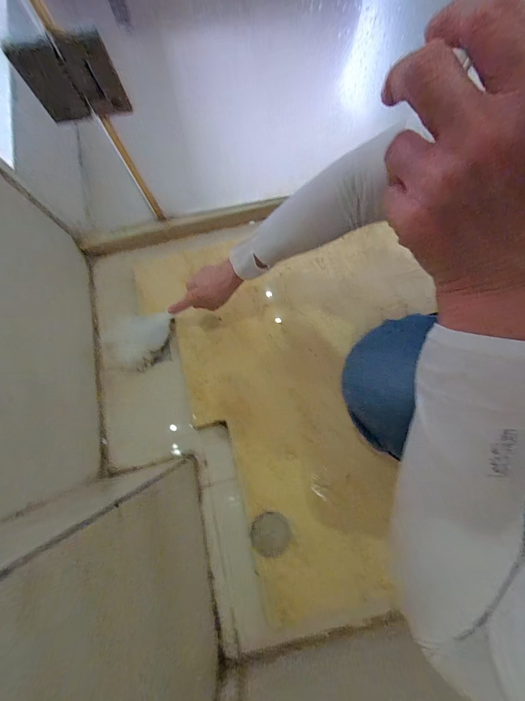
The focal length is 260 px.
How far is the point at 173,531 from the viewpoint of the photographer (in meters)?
0.51

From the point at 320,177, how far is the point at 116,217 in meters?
0.50

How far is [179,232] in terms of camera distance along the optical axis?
26.30 inches

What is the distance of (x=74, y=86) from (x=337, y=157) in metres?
0.48

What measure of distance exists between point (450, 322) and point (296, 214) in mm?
252

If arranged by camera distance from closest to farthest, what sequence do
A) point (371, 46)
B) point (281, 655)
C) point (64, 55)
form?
point (64, 55)
point (371, 46)
point (281, 655)

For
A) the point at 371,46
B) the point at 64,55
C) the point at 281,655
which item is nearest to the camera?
the point at 64,55

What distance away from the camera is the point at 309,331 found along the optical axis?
59.3 cm

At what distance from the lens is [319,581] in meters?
0.48

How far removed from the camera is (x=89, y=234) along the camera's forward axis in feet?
2.00

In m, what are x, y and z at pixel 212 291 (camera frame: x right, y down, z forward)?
(-0.082, -0.100, 0.443)

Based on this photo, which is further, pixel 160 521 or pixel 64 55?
pixel 160 521

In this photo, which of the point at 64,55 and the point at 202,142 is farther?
the point at 202,142

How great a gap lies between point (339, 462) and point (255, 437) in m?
0.17

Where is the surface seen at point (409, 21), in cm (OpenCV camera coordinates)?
(21.2, -47.4, 36.5)

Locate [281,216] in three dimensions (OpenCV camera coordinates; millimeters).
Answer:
(26, -175, 339)

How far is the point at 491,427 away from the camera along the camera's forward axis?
0.14 meters

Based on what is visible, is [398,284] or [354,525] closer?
[354,525]

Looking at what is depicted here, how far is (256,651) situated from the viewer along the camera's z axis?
0.47m

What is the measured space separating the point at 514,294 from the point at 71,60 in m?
0.55

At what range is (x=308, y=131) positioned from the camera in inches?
20.52

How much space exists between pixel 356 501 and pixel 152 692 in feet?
1.27

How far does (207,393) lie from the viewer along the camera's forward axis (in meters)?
0.57
